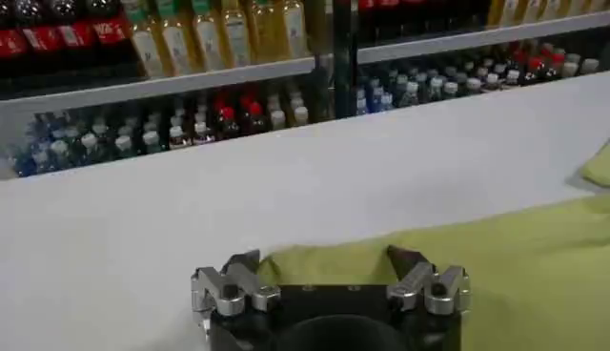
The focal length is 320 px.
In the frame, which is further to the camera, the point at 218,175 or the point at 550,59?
the point at 550,59

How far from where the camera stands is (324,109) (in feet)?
2.88

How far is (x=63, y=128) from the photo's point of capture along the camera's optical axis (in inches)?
36.90

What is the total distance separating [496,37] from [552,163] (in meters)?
0.80

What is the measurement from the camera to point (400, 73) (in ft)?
3.47

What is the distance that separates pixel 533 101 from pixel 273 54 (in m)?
0.62

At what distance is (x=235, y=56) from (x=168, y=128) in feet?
1.06

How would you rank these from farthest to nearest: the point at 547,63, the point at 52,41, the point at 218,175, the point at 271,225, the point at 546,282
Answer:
the point at 547,63 → the point at 52,41 → the point at 218,175 → the point at 271,225 → the point at 546,282

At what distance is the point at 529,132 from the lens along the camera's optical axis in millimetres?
342

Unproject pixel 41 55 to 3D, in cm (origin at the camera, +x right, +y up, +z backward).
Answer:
(-60.9, 28.5, -71.9)

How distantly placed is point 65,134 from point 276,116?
0.62m

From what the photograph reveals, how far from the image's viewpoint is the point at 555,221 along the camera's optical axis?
0.24 meters

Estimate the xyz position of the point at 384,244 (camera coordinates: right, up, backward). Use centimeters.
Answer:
(5.8, -4.8, -23.1)

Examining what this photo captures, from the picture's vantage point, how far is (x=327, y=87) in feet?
2.69

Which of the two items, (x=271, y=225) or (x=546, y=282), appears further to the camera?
(x=271, y=225)

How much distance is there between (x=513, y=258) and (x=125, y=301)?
263 mm

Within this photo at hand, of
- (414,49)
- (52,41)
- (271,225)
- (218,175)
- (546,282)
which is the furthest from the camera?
(414,49)

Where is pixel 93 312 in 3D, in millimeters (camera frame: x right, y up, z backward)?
(-138, -86, -203)

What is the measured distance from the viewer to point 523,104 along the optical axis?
0.40m

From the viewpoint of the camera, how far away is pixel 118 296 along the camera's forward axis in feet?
0.69

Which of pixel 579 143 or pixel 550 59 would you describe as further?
pixel 550 59

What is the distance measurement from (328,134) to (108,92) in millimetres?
667

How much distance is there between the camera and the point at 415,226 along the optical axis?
0.24m
